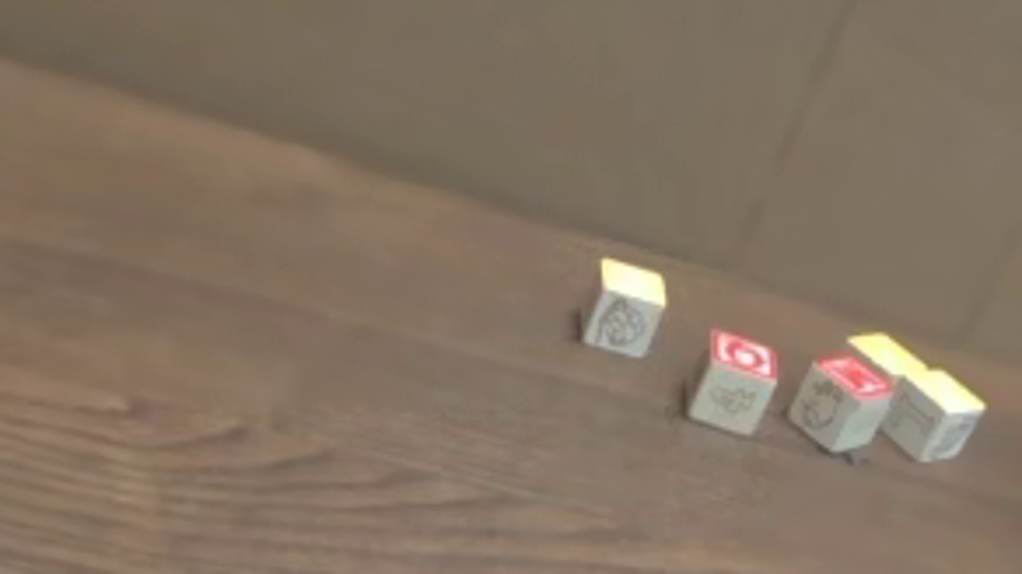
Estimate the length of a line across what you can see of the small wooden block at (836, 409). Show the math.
Actual span: about 4.1 cm
Opposite edges: (817, 439), (867, 364)
Span in the image = sqrt((867 - 817)^2 + (439 - 364)^2) = 90 px
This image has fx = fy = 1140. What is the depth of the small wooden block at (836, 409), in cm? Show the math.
Distance from the camera = focal length * actual span / span in the image = 1140 * 4.1 / 90 = 51.9 cm
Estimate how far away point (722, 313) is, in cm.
59.8
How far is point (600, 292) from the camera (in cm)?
50.4
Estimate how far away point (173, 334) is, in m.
0.42
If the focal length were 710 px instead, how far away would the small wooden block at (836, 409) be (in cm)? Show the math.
Distance from the camera = focal length * actual span / span in the image = 710 * 4.1 / 90 = 32.3 cm
